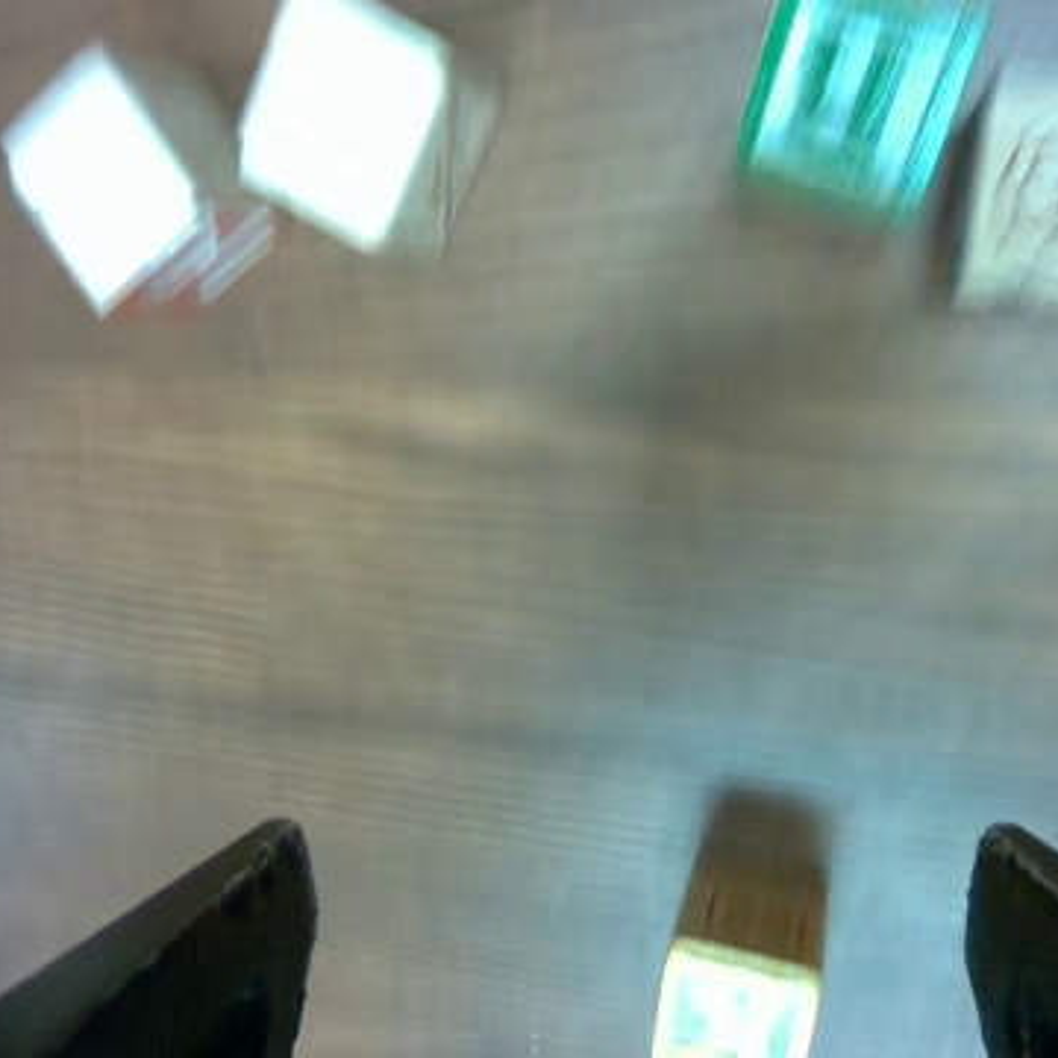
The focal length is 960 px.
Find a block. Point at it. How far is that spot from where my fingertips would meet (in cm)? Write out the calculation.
Where the fingertips would meet: at (633, 875), depth ≈ 9.5 cm
Block: at (371, 113), depth ≈ 15.6 cm
Forward = object depth - fingertip depth = 15.6 - 9.5 = 6.1 cm
Right of the fingertips ≈ -4.3 cm
Down from the fingertips ≈ -10.3 cm
Distance = sqrt(forward^2 + right^2 + down^2) = sqrt(6.1^2 + (-4.3)^2 + (-10.3)^2) = 12.7 cm
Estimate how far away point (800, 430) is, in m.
0.18
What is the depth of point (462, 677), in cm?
21.3
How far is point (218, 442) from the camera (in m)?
0.21
